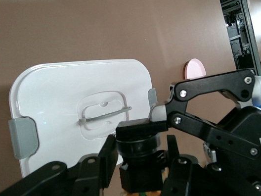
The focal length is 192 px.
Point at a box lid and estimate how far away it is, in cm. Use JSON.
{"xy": [57, 87], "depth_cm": 35.9}
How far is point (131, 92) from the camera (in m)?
0.485
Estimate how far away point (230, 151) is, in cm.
13.0
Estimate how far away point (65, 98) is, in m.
0.367
